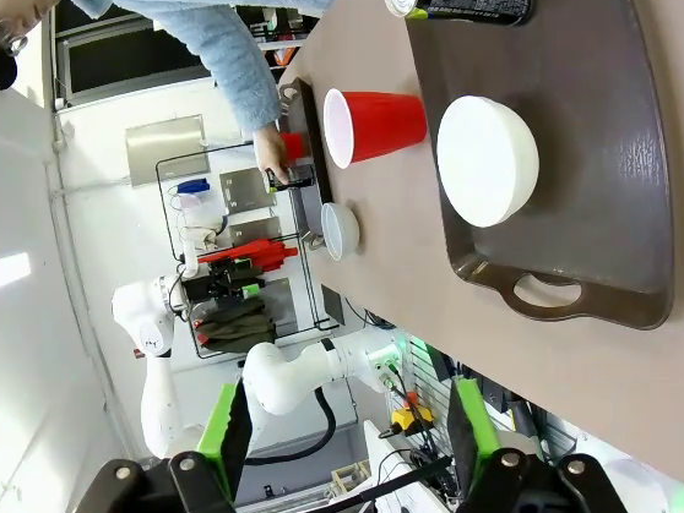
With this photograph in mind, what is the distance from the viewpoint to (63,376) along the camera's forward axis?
3.116 metres

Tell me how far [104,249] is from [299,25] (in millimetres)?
2741

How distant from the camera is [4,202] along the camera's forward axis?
2.670m

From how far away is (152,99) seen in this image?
3959mm

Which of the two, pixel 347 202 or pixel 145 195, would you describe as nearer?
pixel 347 202

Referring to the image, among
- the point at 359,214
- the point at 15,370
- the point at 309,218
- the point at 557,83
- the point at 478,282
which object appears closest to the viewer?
the point at 557,83

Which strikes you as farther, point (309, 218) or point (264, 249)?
point (264, 249)

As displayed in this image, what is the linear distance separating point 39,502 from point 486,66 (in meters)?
3.396

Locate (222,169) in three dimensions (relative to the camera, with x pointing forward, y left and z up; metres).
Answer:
(4.175, 1.159, 0.852)

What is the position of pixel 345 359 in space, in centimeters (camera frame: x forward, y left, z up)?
(110.9, -0.8, -26.1)

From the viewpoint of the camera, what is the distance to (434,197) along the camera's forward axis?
0.551 m

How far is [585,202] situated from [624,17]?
0.490 feet

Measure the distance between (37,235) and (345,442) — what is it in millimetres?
3837

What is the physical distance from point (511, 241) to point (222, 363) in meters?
4.682

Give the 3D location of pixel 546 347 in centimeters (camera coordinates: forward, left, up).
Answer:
(40.0, -20.1, -8.8)

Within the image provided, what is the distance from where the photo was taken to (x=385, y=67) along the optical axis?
59.4cm

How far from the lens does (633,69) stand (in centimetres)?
23.9

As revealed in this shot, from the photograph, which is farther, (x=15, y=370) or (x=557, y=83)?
(x=15, y=370)

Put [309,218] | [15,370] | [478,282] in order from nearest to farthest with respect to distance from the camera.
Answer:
[478,282] → [309,218] → [15,370]

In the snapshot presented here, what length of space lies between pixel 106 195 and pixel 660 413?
14.708ft

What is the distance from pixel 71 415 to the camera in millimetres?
3060

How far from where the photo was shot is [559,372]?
0.386 metres

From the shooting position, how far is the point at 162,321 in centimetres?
93.3
